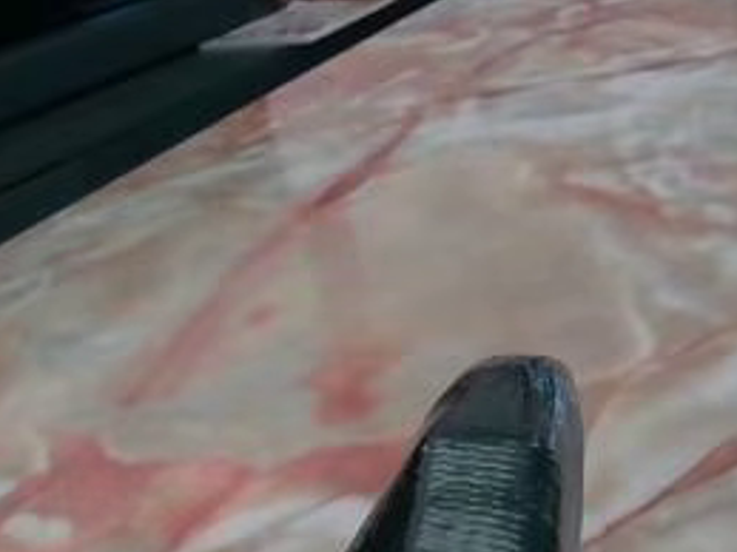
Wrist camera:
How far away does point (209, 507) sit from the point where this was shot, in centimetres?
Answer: 31.5 centimetres.
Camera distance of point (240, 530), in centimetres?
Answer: 30.1 centimetres.
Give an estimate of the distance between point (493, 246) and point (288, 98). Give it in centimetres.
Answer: 32.7 centimetres.
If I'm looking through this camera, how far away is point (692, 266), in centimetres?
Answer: 38.2 centimetres.
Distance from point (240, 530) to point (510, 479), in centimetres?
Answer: 23.6 centimetres.
